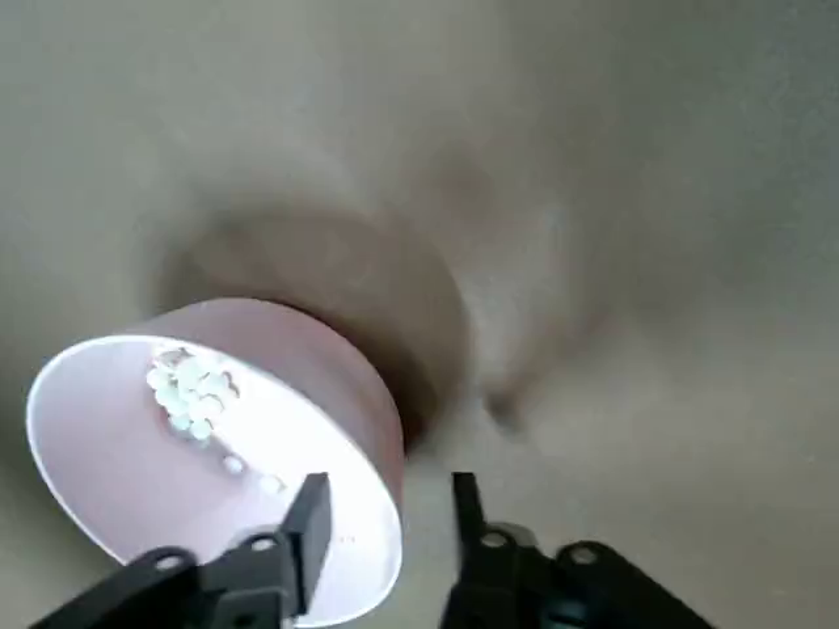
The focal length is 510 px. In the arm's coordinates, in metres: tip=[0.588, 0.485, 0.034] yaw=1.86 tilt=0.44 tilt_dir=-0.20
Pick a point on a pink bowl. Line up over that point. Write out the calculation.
Pink bowl: at (140, 490)
Where the gripper would land: (414, 434)
Gap right in the picture ~ -0.094 m
Gap up in the picture ~ -0.019 m
Picture right, in the arm's axes = (cos(yaw), sin(yaw)) = (cos(1.86), sin(1.86)) = (-0.285, 0.958)
Picture up, in the arm's axes = (-sin(yaw), cos(yaw)) = (-0.958, -0.285)
Move = gap right * picture right + gap up * picture up = -0.094 * (-0.285, 0.958) + (-0.019) * (-0.958, -0.285) = (0.045, -0.085) m
New position = tip + move = (0.588, 0.485) + (0.045, -0.085) = (0.633, 0.400) m
Distance to move = sqrt(0.045**2 + (-0.085)**2) = 0.096 m
Already lined up (within 0.02 m)? 0.096 >= 0.02, so no
